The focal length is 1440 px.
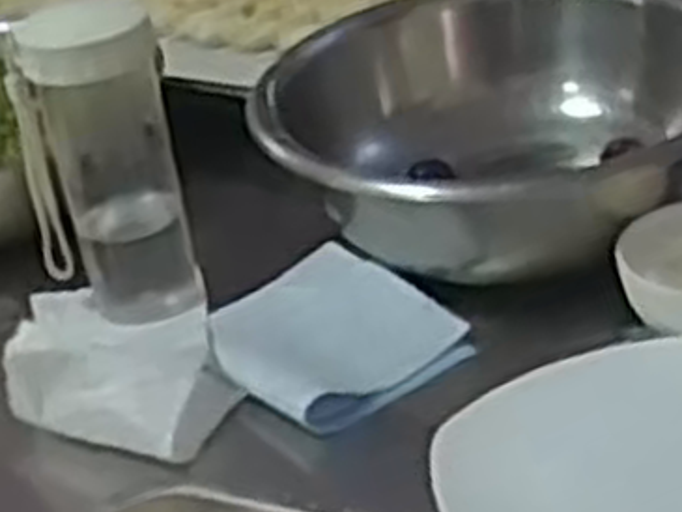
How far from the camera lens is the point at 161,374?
76.0cm

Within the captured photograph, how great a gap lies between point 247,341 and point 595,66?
0.313 m

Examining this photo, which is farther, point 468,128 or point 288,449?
point 468,128

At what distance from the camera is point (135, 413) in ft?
2.467

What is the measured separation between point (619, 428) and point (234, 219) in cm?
48.7

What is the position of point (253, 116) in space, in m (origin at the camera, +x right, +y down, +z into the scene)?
(-0.053, -0.086, 0.890)

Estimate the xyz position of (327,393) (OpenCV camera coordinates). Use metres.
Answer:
(-0.006, 0.071, 0.767)

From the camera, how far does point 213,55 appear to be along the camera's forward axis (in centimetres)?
123.8

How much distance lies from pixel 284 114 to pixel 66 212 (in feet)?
0.472

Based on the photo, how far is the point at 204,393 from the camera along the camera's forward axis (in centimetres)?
79.9

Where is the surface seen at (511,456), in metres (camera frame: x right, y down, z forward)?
(0.084, 0.098, 0.708)

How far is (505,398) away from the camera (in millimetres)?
720

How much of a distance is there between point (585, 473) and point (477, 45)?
345 mm

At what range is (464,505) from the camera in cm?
68.9

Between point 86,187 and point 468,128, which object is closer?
point 86,187

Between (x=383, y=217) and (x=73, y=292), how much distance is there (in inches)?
7.84

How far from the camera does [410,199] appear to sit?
854 mm

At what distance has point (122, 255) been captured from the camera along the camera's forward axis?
36.40 inches

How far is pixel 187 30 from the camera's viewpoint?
4.205 ft

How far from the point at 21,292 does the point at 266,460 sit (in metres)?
0.255
